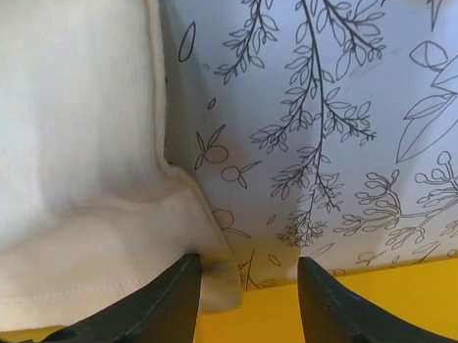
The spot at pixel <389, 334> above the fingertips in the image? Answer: no
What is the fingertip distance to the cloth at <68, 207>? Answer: approx. 6.9 centimetres
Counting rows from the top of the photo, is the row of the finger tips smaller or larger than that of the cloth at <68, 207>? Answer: larger
